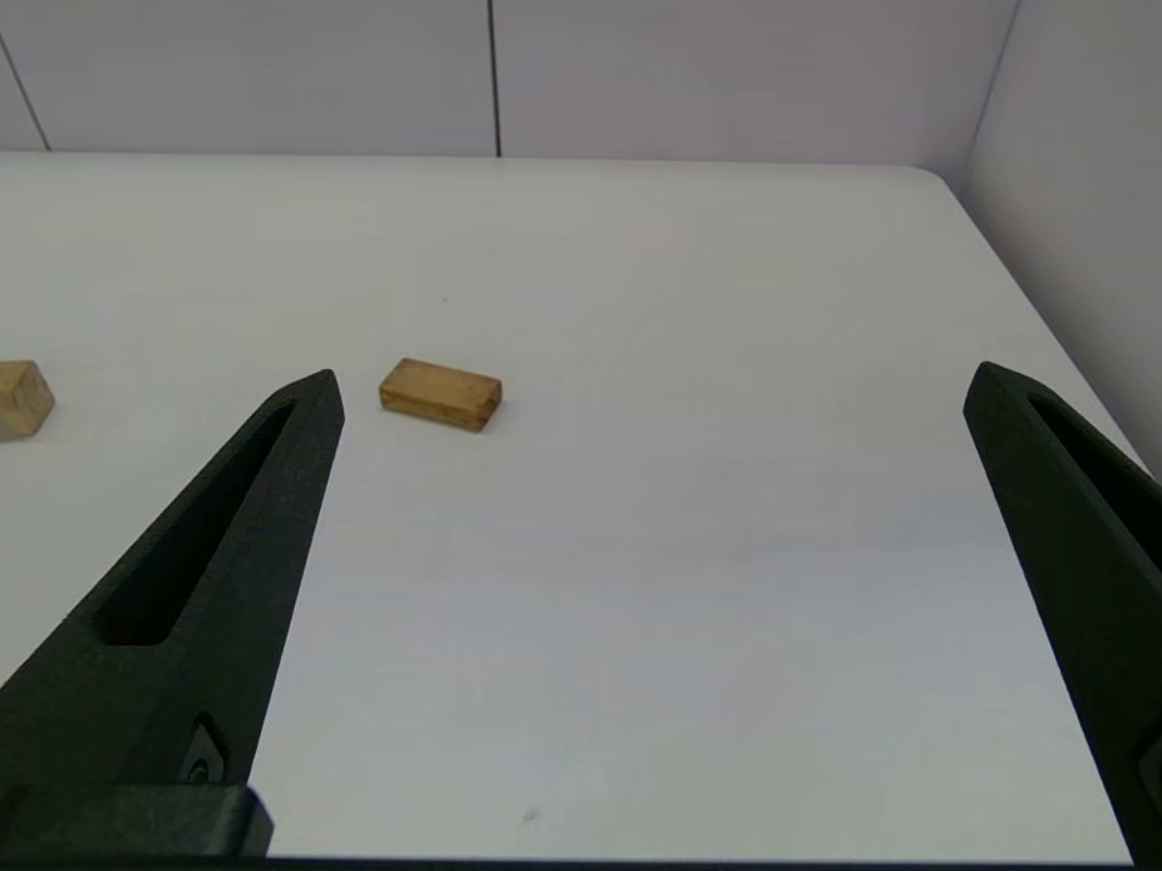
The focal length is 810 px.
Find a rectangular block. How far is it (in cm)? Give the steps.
Position in the image: (432, 392)
Edge pixels: (384, 379), (496, 407)
Size in pixels = sqrt((496 - 384)**2 + (407 - 379)**2) = 115 px
Actual size ~ 5.9 cm
Distance from the camera = focal length * actual size / size in pixels = 810 * 5.9 / 115 = 41.6 cm
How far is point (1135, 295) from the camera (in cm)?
44.3
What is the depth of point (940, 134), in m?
0.63
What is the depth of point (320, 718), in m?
0.28
